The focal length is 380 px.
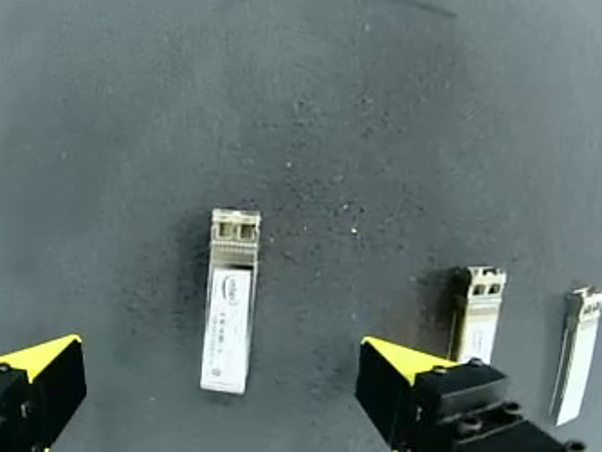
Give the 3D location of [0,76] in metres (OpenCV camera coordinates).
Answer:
(-0.124, -0.064, 0.114)

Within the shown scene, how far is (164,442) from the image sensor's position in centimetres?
11.4

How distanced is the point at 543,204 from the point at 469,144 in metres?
0.041

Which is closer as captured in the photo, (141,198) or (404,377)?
(404,377)

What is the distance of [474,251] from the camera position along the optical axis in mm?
125

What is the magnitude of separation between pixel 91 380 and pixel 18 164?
8.7 centimetres

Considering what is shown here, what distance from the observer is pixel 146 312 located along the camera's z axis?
4.56 inches

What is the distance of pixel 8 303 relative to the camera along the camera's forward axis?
4.38 inches

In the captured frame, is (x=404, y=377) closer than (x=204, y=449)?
Yes

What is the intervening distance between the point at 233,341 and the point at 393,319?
0.053 meters

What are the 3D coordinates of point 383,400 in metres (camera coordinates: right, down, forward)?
(0.022, 0.043, 0.086)

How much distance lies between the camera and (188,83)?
0.392ft

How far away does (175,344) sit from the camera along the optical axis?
0.381 feet

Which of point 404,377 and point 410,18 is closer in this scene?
point 404,377

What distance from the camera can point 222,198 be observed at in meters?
0.119

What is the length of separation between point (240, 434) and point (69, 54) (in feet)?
0.514

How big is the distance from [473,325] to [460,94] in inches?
3.17

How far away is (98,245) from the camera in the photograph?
115 mm

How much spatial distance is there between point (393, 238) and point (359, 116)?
42 millimetres

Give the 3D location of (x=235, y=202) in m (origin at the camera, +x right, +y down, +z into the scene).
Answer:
(-0.021, -0.007, 0.119)

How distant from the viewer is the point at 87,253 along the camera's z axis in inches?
4.52
